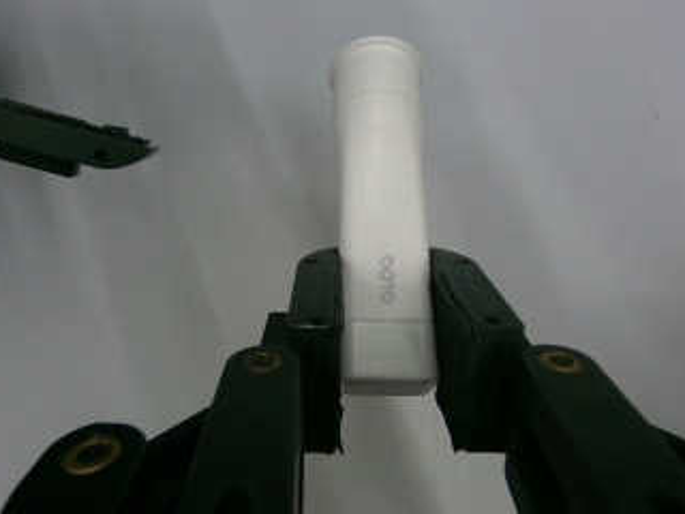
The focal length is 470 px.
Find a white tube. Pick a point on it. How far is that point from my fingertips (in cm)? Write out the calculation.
Where the fingertips would meet: pixel (378, 283), depth: about 11.2 cm
White tube: pixel (379, 225), depth: about 8.5 cm
Forward = object depth - fingertip depth = 8.5 - 11.2 = -2.7 cm
Right of the fingertips: about -0.2 cm
Down from the fingertips: about -1.2 cm
Straight-line distance = sqrt(forward^2 + right^2 + down^2) = sqrt((-2.7)^2 + (-0.2)^2 + (-1.2)^2) = 3.0 cm
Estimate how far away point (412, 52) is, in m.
0.105
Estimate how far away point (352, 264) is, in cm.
8.4
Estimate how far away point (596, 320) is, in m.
0.182
